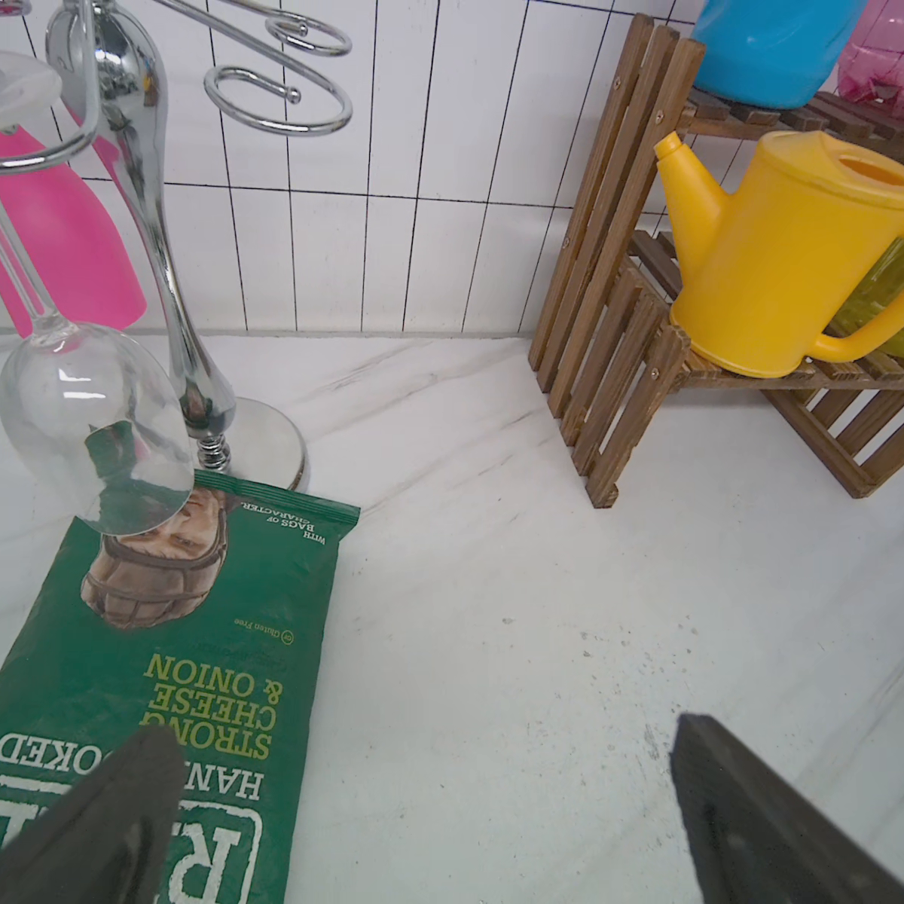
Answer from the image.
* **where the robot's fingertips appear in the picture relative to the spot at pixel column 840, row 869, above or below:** above
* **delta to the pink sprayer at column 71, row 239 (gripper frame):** left: 20.9 cm, up: 5.7 cm, forward: 27.7 cm
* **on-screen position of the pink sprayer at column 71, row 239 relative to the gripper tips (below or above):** above
